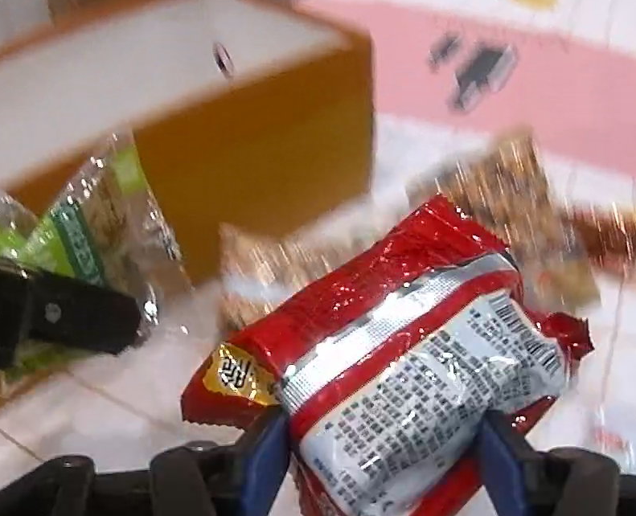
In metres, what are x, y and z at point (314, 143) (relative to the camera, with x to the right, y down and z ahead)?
(-0.003, -0.067, 0.352)

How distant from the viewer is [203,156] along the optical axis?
1.000 feet

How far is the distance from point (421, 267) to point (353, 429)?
0.154ft

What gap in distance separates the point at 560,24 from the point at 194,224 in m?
0.558

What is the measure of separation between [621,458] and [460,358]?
164 millimetres

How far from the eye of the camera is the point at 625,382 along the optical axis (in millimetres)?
275

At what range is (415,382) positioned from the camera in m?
0.132

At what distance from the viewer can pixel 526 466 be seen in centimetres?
9.5

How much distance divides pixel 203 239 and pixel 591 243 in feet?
0.751

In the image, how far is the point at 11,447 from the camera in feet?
0.884

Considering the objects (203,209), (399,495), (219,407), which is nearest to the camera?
(399,495)

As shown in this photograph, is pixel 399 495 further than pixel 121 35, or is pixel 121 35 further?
pixel 121 35

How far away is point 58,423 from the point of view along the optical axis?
0.922 feet

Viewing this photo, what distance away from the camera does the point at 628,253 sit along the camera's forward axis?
13.21 inches

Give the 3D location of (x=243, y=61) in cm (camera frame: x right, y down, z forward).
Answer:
(-6.1, -15.5, 45.8)

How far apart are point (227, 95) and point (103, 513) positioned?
0.800ft

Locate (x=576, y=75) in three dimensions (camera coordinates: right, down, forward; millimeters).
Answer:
(254, -186, 546)

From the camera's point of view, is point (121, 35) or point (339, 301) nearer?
point (339, 301)

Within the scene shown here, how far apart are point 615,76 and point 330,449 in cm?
56.4

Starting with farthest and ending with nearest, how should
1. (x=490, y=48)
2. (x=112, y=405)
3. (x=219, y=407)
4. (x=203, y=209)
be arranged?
(x=490, y=48), (x=203, y=209), (x=112, y=405), (x=219, y=407)

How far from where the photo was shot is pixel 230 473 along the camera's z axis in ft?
0.314

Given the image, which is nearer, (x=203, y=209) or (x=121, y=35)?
(x=203, y=209)

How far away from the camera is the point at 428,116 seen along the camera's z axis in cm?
48.4
